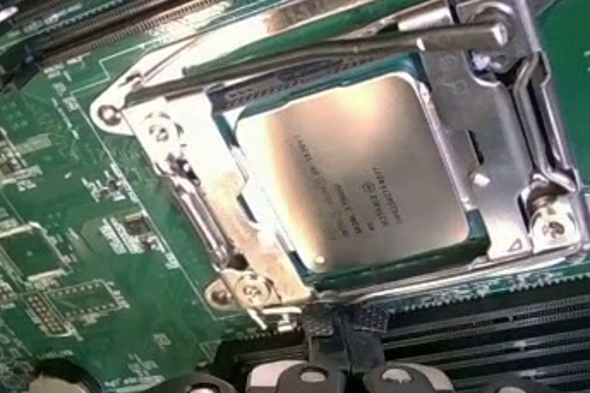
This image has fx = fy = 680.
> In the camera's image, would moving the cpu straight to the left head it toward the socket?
No
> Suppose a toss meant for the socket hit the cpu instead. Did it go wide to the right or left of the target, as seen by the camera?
Left
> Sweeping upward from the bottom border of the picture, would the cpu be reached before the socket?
Yes
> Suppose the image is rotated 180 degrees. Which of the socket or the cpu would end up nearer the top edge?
The cpu
